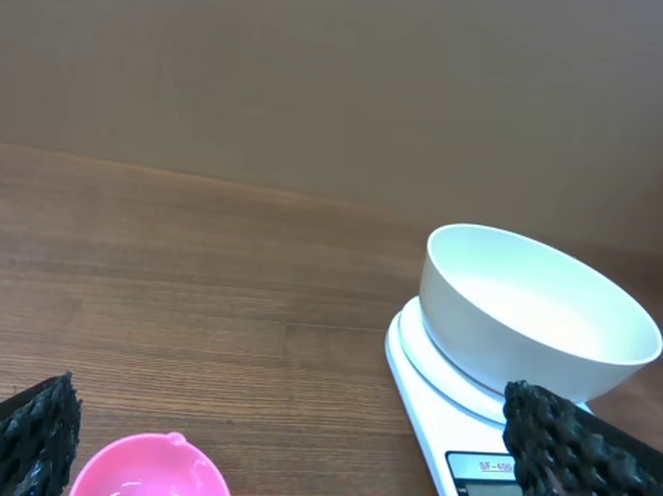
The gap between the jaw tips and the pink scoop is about 6.6 inches.
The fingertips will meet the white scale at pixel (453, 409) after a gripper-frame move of 4.1 inches right, 6.6 inches down and 6.3 inches forward.
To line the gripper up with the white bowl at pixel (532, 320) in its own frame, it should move 7.8 inches right and 6.3 inches down.
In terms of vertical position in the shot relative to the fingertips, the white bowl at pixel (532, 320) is further up.
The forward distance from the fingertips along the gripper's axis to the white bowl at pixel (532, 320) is 10.0 inches.
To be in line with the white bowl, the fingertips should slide 7.8 inches right.
